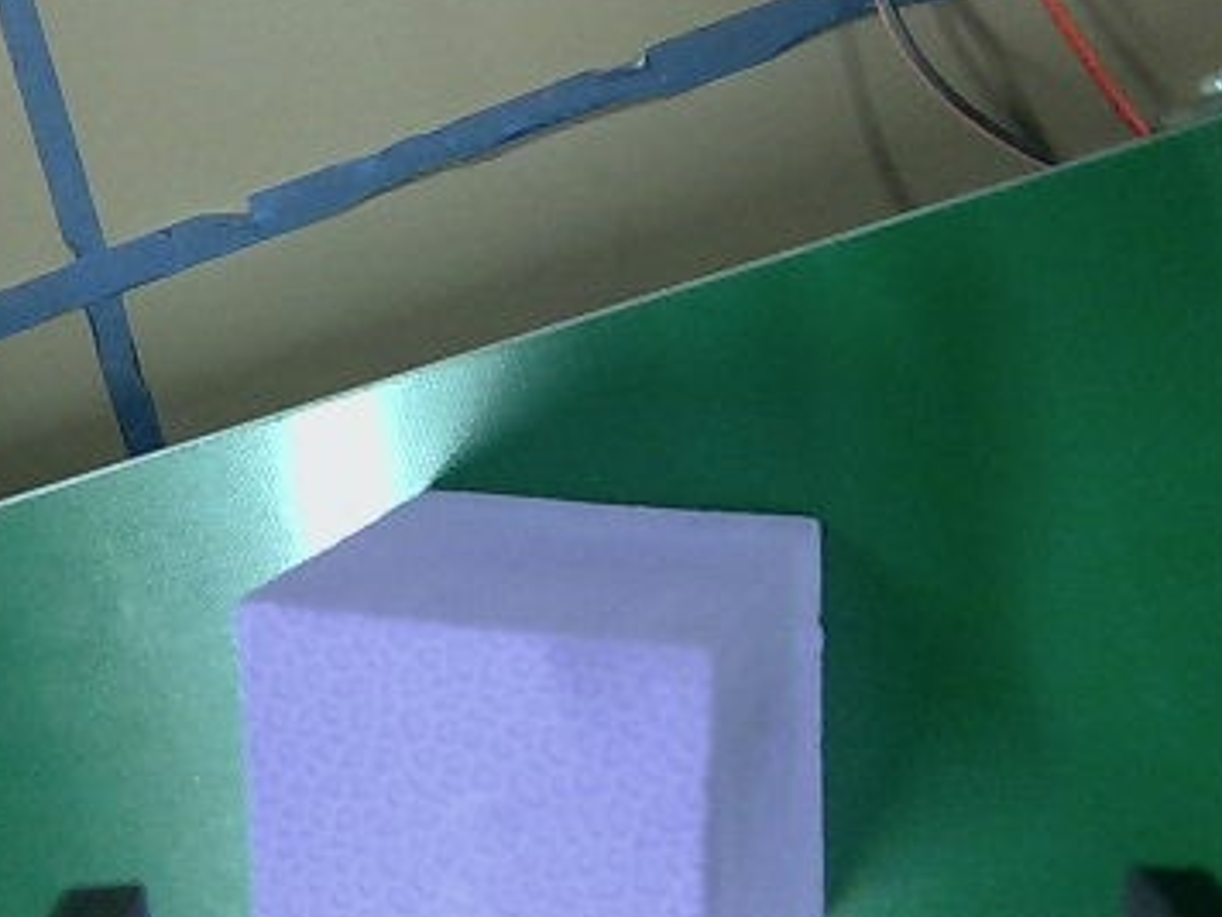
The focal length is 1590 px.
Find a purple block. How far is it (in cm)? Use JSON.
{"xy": [537, 867], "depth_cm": 18.4}
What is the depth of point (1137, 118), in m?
0.27
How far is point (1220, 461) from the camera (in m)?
0.20
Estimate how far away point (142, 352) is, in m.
0.34
